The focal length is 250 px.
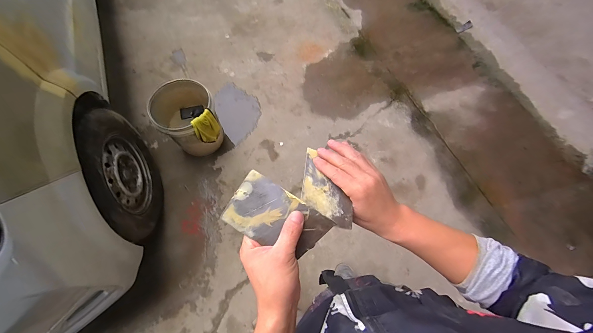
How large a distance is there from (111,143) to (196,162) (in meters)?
0.459

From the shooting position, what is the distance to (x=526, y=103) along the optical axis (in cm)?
166.8

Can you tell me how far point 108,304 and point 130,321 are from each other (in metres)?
0.427

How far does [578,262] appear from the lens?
1.265 m

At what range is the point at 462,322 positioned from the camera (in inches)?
10.53

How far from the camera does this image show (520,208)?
1423 millimetres

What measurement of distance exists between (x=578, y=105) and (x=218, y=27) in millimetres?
2477

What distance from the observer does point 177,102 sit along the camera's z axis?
4.539 feet

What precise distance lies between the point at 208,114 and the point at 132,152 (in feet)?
1.379

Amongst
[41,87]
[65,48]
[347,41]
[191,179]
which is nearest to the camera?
[41,87]

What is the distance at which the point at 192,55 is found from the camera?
1.775 meters

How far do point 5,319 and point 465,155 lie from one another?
2172 mm

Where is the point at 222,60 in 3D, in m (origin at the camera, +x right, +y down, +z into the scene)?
(-0.519, -0.747, 1.777)

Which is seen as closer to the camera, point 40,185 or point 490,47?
point 40,185

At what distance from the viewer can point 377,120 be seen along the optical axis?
164.9 centimetres

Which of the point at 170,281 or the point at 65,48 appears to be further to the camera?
the point at 170,281

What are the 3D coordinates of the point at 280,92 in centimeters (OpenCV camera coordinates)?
(-10.7, -50.1, 170.9)

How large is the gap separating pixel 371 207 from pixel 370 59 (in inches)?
70.15

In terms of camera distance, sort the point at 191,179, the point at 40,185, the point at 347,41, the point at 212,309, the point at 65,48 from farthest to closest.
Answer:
1. the point at 347,41
2. the point at 191,179
3. the point at 212,309
4. the point at 65,48
5. the point at 40,185

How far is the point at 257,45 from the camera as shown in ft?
6.068

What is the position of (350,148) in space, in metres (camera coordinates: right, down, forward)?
(0.079, -0.027, 0.370)

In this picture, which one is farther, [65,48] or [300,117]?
[300,117]

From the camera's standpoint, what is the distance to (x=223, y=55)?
5.880 feet
